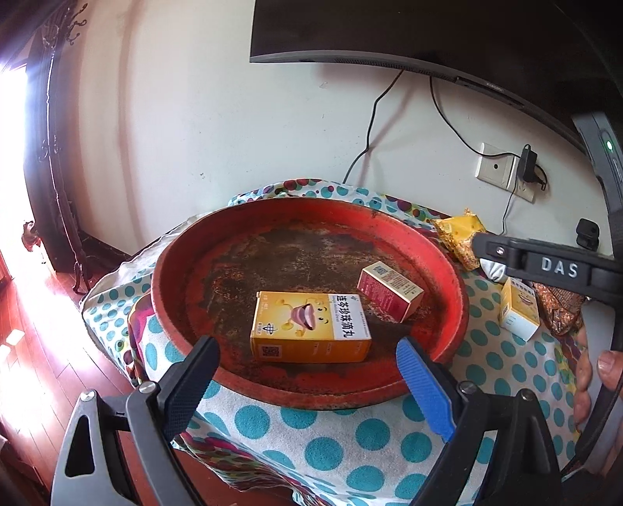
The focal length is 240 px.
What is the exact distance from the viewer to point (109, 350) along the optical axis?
30.7cm

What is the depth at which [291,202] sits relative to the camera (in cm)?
37.1

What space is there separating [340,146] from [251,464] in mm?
613

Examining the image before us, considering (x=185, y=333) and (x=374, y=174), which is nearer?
(x=185, y=333)

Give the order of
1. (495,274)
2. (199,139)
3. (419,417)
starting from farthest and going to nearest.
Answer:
1. (199,139)
2. (495,274)
3. (419,417)

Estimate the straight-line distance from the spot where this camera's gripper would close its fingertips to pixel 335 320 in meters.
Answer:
0.049

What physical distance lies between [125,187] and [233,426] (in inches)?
45.86

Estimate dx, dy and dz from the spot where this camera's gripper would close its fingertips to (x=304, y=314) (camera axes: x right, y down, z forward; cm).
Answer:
(-0.2, 0.0, 4.7)

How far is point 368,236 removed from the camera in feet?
1.171

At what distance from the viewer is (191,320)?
0.198 m

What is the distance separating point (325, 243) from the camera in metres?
0.333

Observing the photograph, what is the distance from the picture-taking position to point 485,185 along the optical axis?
1.316 ft

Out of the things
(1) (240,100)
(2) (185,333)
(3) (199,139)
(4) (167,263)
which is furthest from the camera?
(3) (199,139)

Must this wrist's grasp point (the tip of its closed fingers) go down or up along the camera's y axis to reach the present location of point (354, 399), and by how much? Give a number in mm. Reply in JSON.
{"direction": "down", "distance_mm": 37}

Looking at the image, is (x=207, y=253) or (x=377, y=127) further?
(x=377, y=127)

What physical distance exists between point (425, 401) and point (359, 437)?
8.2 centimetres

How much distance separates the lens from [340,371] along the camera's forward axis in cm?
17.2

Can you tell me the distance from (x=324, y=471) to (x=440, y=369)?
0.103m

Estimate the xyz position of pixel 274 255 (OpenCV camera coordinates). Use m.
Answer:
(-0.041, -0.017, 0.297)

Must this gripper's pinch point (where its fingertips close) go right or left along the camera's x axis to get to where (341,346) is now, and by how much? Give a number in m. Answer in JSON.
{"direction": "right", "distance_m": 0.025}

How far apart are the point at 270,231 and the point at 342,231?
0.362 ft

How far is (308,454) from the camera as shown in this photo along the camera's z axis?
11.8 cm

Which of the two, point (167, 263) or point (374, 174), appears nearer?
point (167, 263)

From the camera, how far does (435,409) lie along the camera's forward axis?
6.5 cm

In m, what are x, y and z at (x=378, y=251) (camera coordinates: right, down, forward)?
(0.098, -0.024, 0.324)

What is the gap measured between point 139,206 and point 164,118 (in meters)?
0.446

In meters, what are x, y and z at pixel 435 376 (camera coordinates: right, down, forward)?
(0.048, 0.040, 0.074)
